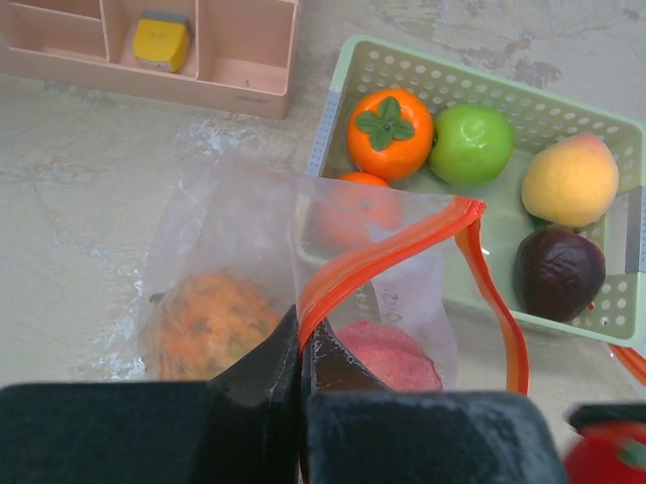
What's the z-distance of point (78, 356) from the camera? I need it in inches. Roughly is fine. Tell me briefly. 13 inches.
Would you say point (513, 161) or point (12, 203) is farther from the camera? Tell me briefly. I think point (513, 161).
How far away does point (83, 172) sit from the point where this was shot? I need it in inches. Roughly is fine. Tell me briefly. It's 14 inches away.
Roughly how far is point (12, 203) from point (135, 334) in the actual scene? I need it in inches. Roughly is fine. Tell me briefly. Just about 7 inches.
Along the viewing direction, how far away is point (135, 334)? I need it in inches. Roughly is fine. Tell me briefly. I'd estimate 13 inches.
